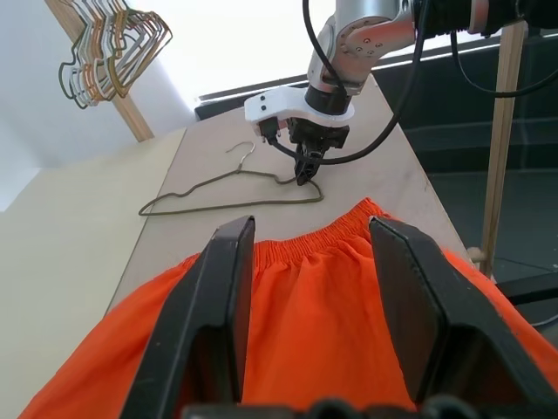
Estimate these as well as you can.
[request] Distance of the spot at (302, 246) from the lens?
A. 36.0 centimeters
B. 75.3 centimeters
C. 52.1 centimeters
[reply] A
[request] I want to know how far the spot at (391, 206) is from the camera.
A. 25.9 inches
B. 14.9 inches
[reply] B
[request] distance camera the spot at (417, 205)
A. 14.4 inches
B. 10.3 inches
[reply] A
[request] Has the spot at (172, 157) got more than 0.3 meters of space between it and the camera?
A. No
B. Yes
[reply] B
